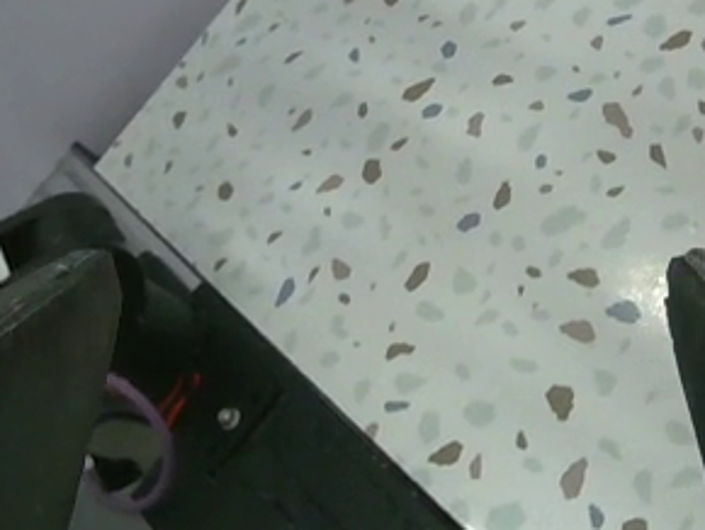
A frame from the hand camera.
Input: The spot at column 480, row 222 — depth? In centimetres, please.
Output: Looks like 57.6 cm.
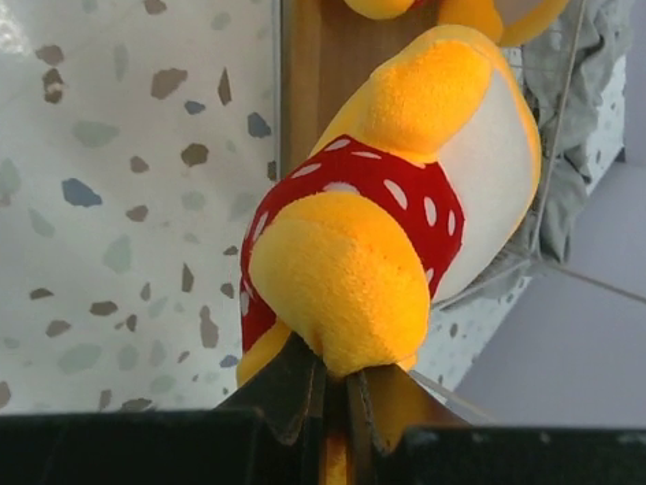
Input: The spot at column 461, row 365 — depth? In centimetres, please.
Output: Looks like 60.2 cm.
